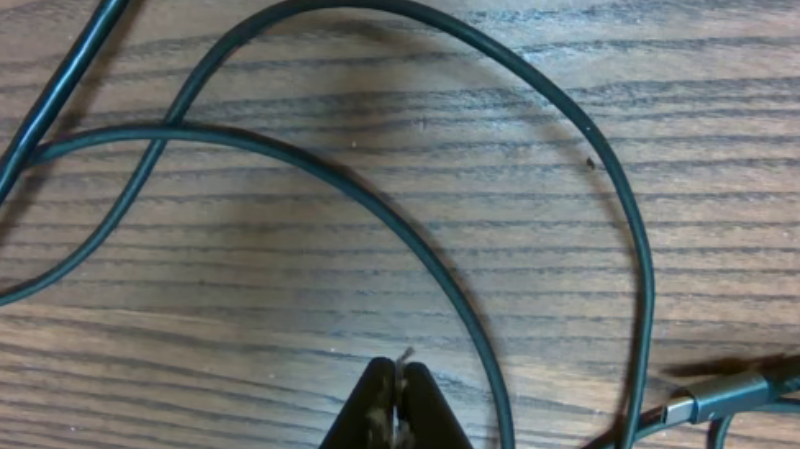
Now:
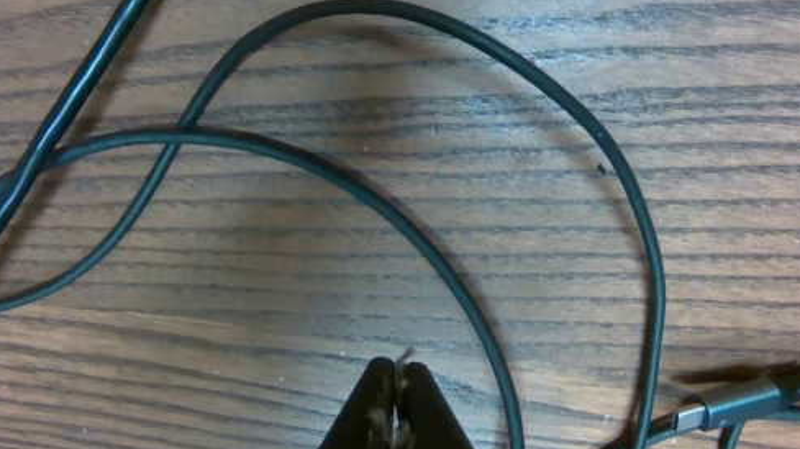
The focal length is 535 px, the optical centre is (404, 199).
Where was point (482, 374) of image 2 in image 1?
[472, 369]
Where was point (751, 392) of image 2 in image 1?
[740, 385]
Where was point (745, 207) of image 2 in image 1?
[733, 200]
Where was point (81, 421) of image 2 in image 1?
[69, 420]
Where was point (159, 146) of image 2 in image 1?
[145, 142]
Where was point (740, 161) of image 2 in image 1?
[728, 154]
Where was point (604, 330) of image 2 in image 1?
[593, 324]
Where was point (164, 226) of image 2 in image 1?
[151, 223]
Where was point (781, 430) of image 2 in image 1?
[769, 422]
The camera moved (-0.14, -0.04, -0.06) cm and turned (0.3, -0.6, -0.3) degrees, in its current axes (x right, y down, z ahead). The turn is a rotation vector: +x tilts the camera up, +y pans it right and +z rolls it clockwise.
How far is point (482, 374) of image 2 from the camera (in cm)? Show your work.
Same point in image 1: (472, 369)
Lens distortion: small
With the camera's turn undone = (472, 369) rotated by (-0.3, 0.6, 0.3) degrees = (477, 373)
Parallax in x = 477 - 482 = -5 px, too small to triangulate
Depth: about 15.2 cm
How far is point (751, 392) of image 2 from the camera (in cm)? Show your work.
Same point in image 1: (740, 385)
Lens distortion: small
With the camera's turn undone = (740, 385) rotated by (-0.3, 0.6, 0.3) degrees = (748, 391)
Parallax in x = 748 - 751 = -3 px, too small to triangulate
Depth: about 14.0 cm
